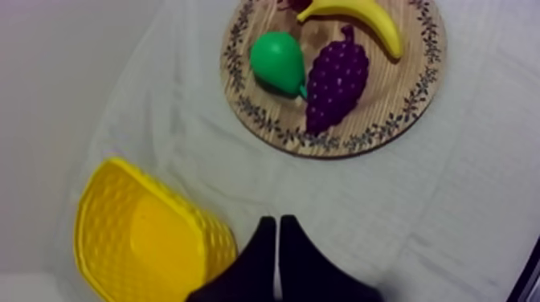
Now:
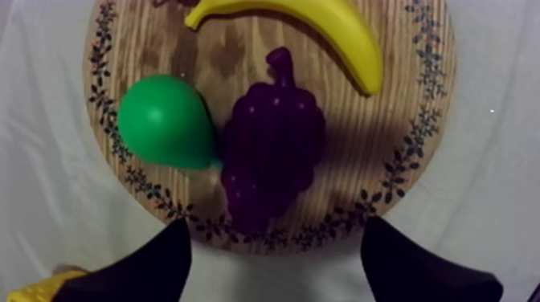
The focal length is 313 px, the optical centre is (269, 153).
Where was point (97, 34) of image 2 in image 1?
[238, 18]
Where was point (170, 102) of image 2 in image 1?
[286, 42]
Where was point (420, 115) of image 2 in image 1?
[425, 71]
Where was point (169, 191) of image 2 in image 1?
[265, 111]
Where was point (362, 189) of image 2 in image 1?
[390, 113]
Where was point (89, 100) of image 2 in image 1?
[223, 54]
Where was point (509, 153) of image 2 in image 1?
[491, 103]
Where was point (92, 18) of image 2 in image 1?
[237, 9]
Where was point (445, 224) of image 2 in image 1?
[448, 148]
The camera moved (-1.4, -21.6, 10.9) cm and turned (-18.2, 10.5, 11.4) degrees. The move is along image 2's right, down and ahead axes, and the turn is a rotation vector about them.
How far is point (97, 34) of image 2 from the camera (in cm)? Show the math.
Match in image 1: (238, 18)
Lens distortion: too large to triangulate
Depth by eye ~ 26.2 cm
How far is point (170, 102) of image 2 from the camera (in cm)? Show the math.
Match in image 1: (286, 42)
Lens distortion: too large to triangulate
Depth by eye ~ 20.7 cm
